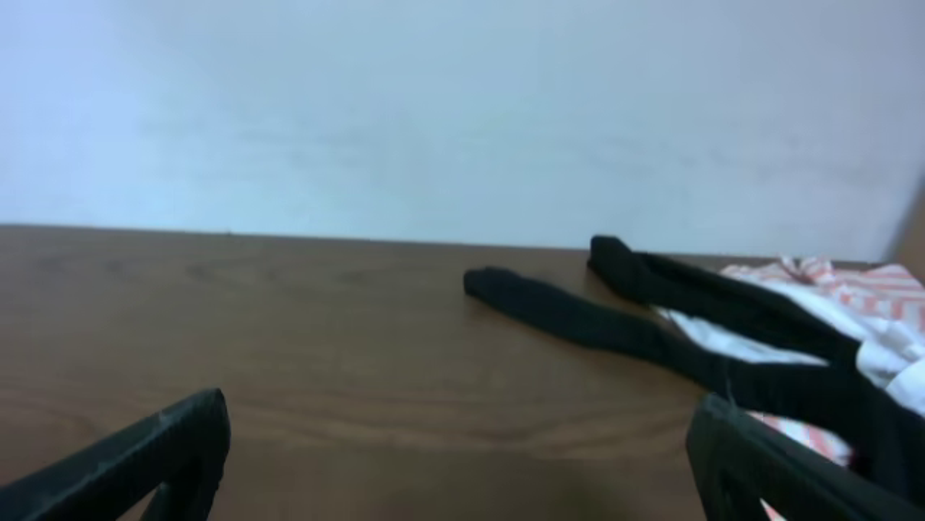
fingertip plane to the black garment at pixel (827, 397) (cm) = 20.0
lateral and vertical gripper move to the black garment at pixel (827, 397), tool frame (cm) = right: 27.1 and down: 16.4
